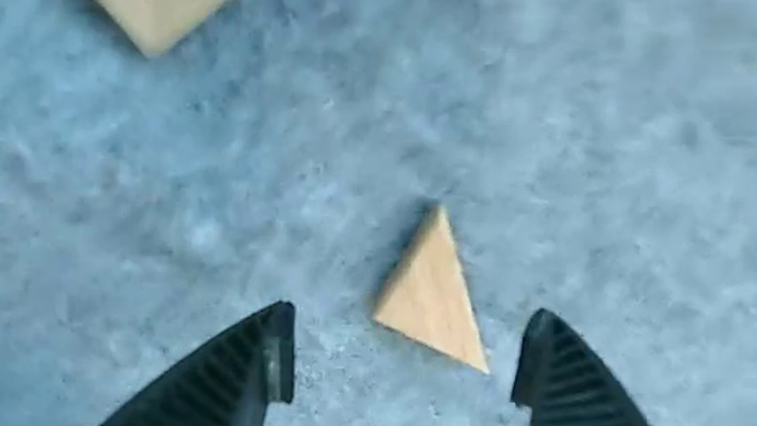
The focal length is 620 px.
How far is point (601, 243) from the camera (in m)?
0.157
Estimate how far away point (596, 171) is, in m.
0.152
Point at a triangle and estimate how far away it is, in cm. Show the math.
Location: (434, 294)
Endpoints: (374, 312), (466, 288)
Apparent size = sqrt((466 - 374)^2 + (312 - 288)^2) = 95 px
Actual size: about 2.3 cm
Distance from the camera = focal length * actual size / apparent size = 620 * 2.3 / 95 = 15.0 cm
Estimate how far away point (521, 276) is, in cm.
15.9
